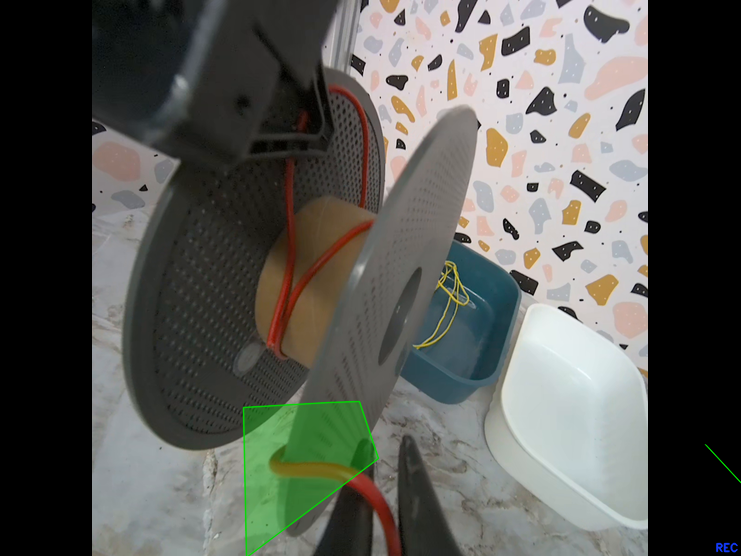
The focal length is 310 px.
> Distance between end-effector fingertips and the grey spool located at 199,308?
roughly 8.5 centimetres
